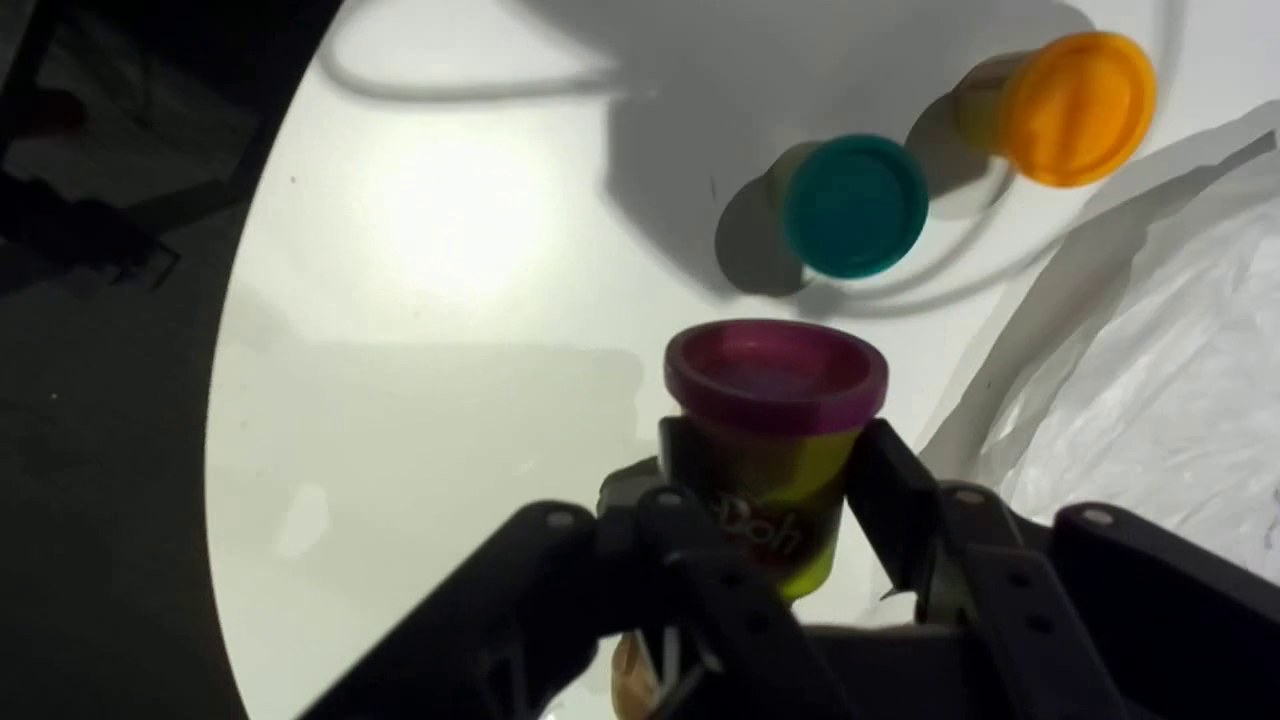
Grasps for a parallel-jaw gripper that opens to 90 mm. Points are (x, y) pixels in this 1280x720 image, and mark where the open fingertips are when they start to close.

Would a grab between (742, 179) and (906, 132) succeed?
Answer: Yes

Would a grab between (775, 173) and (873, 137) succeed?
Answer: No

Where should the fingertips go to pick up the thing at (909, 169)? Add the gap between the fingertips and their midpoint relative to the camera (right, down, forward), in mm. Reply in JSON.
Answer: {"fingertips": [[779, 275], [885, 108]], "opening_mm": 72, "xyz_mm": [73, -66, 284]}

